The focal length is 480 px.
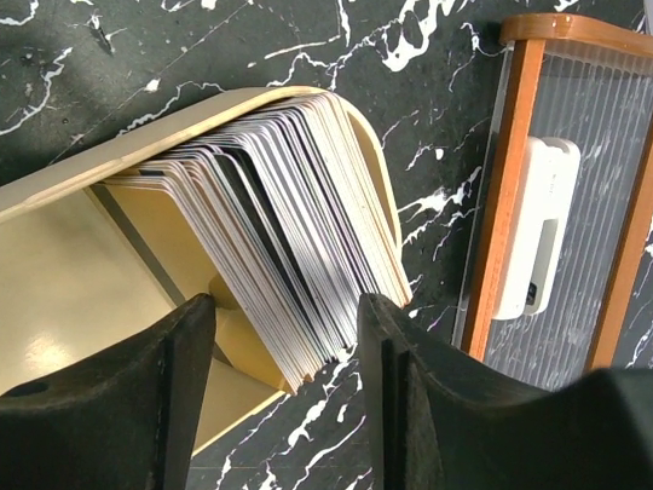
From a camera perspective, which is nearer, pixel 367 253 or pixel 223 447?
pixel 367 253

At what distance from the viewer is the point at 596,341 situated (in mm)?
386

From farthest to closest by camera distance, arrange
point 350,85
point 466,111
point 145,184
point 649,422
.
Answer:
point 466,111
point 350,85
point 145,184
point 649,422

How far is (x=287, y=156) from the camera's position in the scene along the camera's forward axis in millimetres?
131

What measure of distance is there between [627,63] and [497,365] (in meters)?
0.211

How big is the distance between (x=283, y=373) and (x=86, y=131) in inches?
4.05

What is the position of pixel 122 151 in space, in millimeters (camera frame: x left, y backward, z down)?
(55, -127, -25)

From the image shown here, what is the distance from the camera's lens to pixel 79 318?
0.167m

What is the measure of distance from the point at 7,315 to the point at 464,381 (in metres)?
0.151

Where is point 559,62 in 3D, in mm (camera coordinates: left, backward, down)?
(-136, -280, -107)

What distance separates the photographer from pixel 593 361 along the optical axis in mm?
390

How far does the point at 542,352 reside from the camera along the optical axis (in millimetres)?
366

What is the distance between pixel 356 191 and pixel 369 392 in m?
0.061

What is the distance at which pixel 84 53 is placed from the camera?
14.8 cm

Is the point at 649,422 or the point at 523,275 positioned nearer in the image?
the point at 649,422

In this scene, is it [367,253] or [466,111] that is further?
[466,111]

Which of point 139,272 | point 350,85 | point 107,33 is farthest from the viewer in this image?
point 350,85

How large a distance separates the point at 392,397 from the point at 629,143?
340mm

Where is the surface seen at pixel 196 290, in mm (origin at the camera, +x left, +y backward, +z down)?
(44, -158, 15)

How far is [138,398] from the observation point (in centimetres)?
7.5

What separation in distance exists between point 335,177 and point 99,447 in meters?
0.099

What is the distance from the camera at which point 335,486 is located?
0.278 metres

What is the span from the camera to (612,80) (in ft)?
1.029
